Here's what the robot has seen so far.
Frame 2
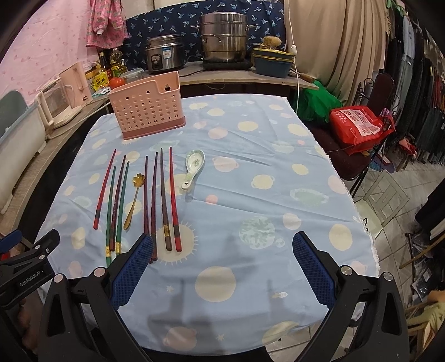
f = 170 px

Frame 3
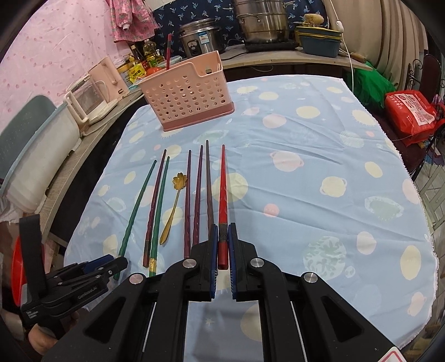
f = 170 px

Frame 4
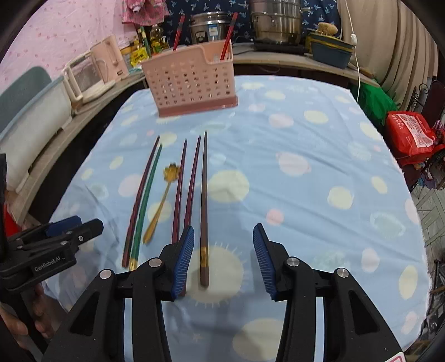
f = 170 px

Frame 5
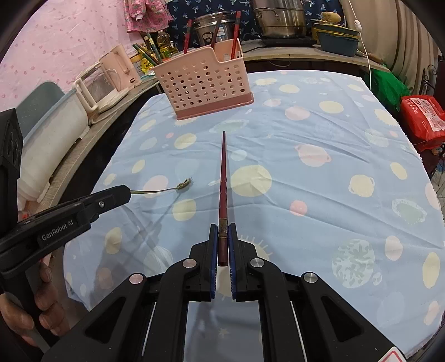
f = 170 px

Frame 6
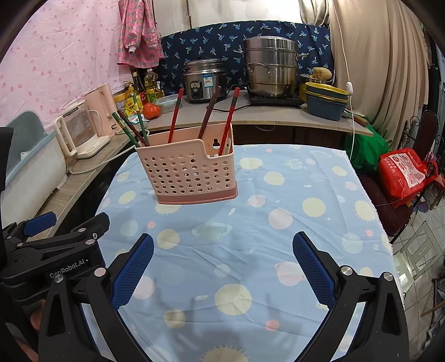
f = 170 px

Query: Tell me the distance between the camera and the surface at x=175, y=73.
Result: 103.0 cm
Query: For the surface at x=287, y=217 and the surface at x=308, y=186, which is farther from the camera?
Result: the surface at x=308, y=186
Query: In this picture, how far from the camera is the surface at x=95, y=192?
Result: 57.3 cm
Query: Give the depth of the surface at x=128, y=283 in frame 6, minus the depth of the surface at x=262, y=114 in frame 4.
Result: -23.9 cm
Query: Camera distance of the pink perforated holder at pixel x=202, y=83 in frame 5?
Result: 30.2 cm
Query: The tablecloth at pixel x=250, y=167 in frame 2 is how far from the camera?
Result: 32.1 cm
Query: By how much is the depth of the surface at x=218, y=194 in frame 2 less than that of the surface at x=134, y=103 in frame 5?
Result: 27.4 cm
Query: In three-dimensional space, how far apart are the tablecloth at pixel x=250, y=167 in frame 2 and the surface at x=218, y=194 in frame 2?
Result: 8.6 cm
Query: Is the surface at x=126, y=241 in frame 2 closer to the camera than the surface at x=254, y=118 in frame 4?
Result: yes
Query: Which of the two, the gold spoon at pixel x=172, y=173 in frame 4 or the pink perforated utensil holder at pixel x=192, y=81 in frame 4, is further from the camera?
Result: the pink perforated utensil holder
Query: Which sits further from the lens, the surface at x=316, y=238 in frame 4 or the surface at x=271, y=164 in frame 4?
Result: the surface at x=271, y=164 in frame 4
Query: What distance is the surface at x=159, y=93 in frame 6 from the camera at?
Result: 92.9 cm
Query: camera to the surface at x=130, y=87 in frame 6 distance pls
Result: 75.5 cm
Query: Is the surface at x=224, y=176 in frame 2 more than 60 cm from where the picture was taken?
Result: no
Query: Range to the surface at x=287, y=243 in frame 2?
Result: 22.1 cm
